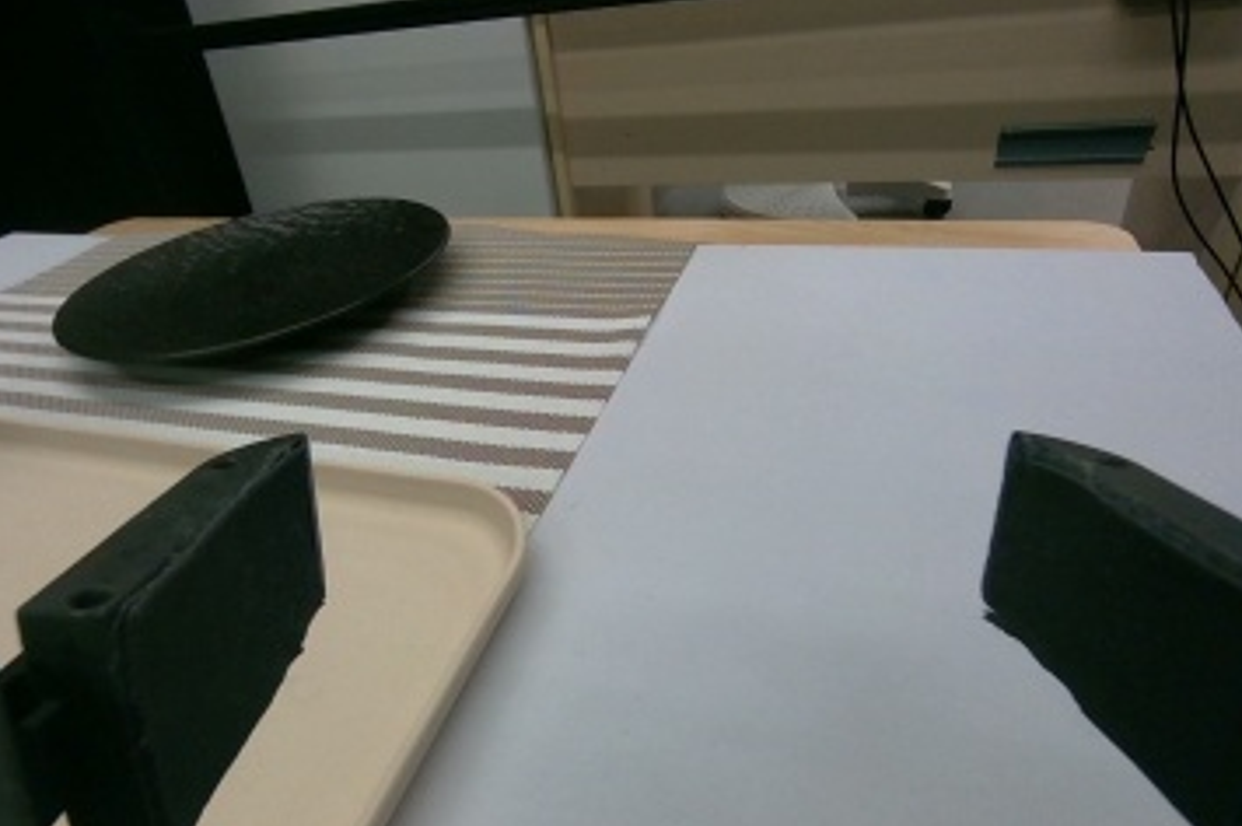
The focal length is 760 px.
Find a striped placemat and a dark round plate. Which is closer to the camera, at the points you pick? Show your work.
Striped placemat: pixel (460, 386), depth ≈ 32.0 cm
Dark round plate: pixel (260, 278), depth ≈ 43.7 cm
Depths: 32.0 < 43.7
Closer to the camera: striped placemat
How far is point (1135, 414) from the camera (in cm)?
25.0
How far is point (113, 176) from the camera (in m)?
1.266
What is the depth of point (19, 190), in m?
1.135
